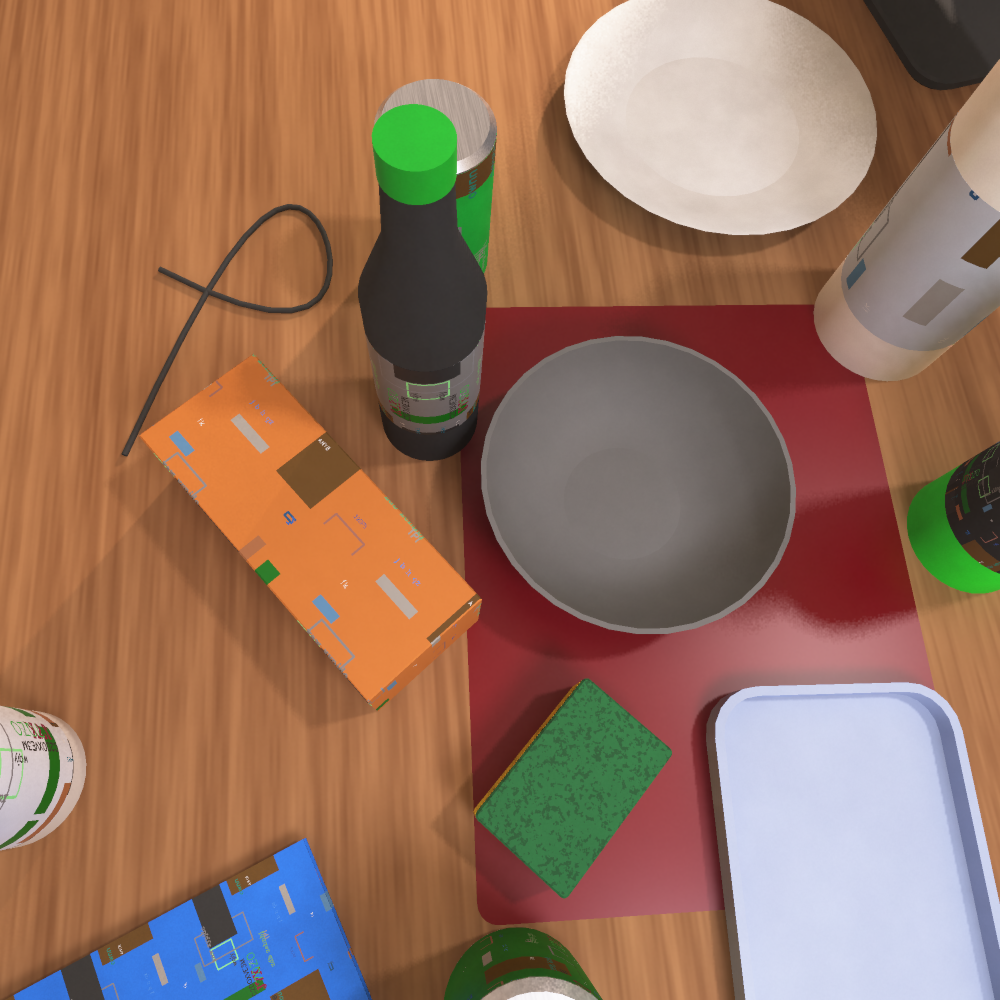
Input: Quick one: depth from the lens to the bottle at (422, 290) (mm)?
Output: 329
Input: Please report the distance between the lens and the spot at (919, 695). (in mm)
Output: 441
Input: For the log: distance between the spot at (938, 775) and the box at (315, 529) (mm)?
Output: 369
